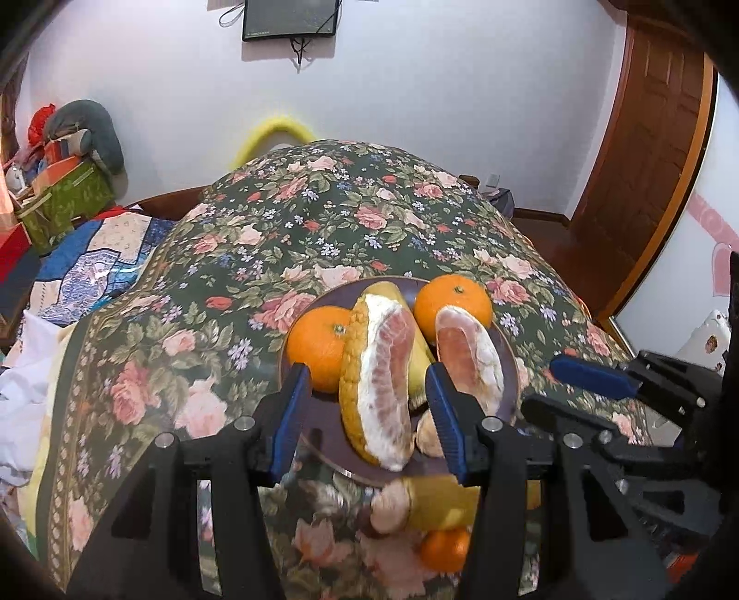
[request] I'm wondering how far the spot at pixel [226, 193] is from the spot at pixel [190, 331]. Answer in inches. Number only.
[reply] 14.9
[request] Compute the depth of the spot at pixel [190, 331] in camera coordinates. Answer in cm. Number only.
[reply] 21.6
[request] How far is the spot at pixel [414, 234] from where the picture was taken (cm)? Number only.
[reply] 38.9
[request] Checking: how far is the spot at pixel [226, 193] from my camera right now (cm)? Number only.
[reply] 48.3
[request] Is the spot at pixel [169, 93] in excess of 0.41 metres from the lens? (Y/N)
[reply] Y
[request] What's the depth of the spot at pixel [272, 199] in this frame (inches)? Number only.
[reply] 17.4
